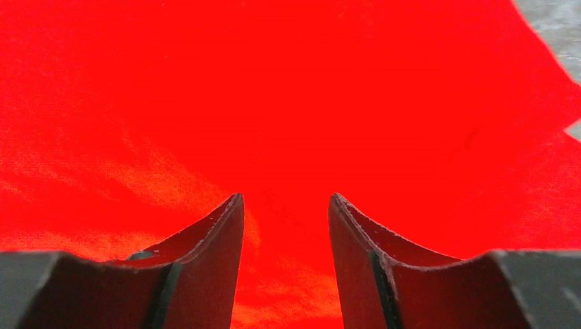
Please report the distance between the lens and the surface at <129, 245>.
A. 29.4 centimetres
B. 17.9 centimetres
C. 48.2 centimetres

B

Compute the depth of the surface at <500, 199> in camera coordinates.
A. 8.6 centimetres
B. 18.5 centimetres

B

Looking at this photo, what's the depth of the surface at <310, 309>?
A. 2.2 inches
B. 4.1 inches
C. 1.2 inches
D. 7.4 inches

D

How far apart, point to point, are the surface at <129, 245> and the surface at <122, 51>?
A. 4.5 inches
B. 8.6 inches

A

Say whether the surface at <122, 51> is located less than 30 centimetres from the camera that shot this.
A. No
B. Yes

B

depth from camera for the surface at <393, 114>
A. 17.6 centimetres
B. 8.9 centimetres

A

